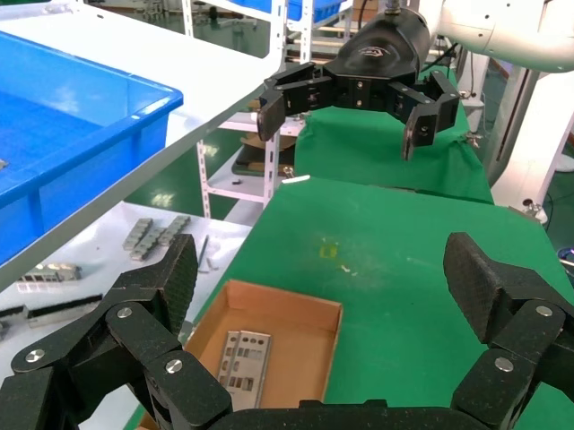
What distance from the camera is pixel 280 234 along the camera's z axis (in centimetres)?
78.0

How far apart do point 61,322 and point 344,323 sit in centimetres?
52.0

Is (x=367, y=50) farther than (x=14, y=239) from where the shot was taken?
Yes

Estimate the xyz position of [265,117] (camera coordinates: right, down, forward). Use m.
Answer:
(-0.015, -0.070, 0.283)

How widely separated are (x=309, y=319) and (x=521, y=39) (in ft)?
1.564

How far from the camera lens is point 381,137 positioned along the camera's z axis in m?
1.387

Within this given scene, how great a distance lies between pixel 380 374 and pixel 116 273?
587 mm

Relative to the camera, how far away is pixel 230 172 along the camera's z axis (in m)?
1.934

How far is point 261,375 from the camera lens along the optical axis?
1.633 ft

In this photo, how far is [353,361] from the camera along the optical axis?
0.539m

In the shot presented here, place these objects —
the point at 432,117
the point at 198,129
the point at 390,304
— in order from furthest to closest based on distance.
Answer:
1. the point at 390,304
2. the point at 198,129
3. the point at 432,117

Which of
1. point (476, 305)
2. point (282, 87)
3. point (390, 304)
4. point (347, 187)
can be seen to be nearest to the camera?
point (476, 305)

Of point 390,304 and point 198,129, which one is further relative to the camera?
point 390,304

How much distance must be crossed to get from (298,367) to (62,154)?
39.3 cm

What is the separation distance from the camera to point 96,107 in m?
0.456

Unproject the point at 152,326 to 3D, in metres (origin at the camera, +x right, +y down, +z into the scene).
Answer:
(-0.035, 0.029, 0.101)

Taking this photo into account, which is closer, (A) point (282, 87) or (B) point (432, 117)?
(B) point (432, 117)

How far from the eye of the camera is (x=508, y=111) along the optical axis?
5.814ft

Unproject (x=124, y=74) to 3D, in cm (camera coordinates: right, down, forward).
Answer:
(-17.9, -15.5, 43.3)

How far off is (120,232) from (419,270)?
0.696 metres

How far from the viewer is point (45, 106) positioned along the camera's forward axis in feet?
1.536

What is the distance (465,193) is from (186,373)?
1365 mm

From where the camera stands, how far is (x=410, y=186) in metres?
1.464
